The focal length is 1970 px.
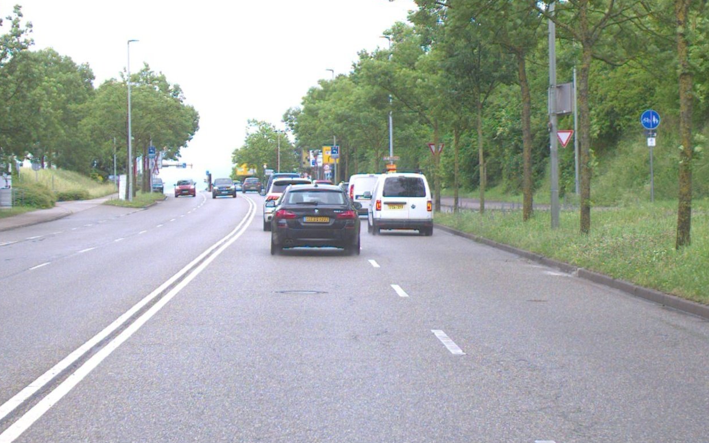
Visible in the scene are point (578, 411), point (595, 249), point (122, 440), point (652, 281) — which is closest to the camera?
point (122, 440)

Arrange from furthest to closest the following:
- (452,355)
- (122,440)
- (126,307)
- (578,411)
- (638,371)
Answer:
1. (126,307)
2. (452,355)
3. (638,371)
4. (578,411)
5. (122,440)

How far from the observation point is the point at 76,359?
1719cm

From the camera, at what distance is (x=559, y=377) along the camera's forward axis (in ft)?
52.0

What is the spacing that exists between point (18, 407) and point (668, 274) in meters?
15.7

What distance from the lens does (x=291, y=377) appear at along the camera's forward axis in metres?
15.5

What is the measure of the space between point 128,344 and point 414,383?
13.6ft

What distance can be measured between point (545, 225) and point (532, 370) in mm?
30402

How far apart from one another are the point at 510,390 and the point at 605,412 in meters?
1.30

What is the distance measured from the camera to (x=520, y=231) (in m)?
47.7

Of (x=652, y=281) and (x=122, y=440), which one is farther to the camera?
(x=652, y=281)

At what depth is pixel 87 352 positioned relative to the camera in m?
17.7

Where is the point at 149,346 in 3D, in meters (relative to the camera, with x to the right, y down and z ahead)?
(-1.92, 1.16, 18.42)

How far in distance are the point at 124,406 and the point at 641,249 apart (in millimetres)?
19225

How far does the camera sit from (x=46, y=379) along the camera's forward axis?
1533cm

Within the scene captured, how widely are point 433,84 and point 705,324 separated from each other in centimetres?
4626

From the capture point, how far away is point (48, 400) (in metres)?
13.8

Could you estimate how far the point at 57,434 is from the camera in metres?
12.0

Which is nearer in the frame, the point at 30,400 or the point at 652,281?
the point at 30,400

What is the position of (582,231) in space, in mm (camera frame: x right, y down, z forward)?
(4926, 218, 42667)

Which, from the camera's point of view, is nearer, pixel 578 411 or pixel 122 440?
pixel 122 440

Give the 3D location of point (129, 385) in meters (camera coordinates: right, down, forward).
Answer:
(-1.69, 1.22, 14.83)

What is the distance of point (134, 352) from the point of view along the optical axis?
17.7 meters
